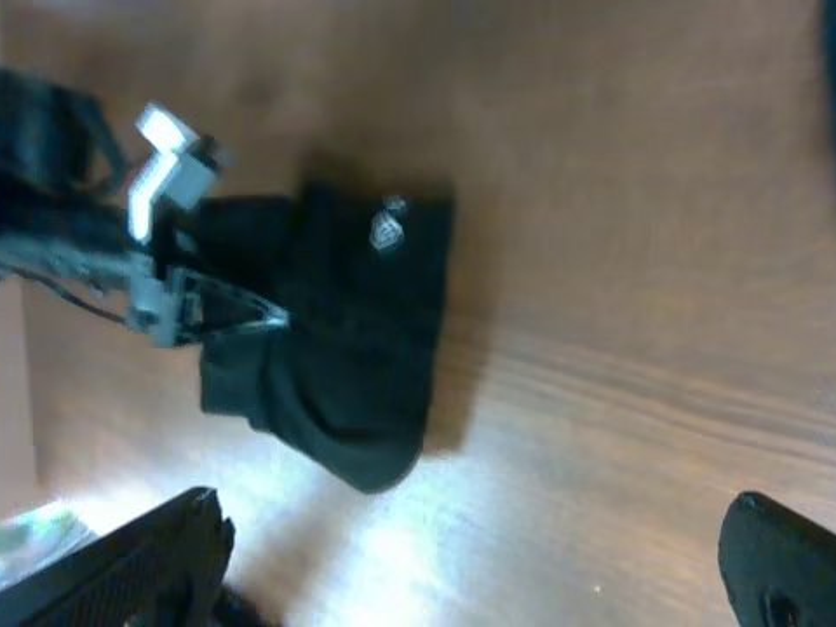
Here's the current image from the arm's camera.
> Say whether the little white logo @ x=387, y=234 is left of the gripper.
Yes.
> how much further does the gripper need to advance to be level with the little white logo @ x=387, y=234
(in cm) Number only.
30.8
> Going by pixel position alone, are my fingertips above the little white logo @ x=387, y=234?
No.
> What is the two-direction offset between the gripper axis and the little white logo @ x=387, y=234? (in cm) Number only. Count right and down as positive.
-6.2, 4.3
